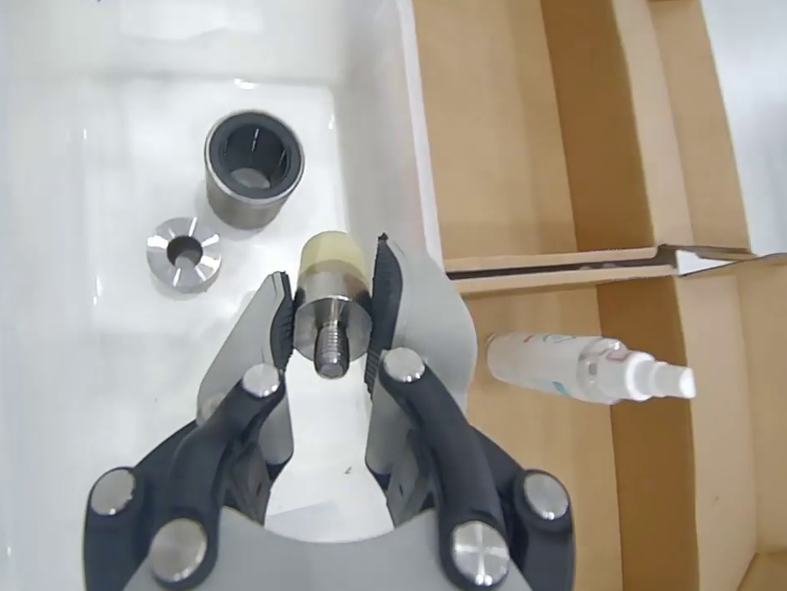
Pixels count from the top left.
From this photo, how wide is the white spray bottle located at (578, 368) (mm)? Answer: ~39 millimetres.
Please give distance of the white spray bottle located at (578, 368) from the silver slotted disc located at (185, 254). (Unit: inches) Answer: ~9.2 inches.
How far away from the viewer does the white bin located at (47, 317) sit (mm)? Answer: ~224 millimetres.
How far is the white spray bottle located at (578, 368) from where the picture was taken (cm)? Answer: ~23.2 centimetres.
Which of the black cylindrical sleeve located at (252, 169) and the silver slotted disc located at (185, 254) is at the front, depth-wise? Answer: The silver slotted disc.
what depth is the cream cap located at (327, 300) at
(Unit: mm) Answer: ~113 millimetres.
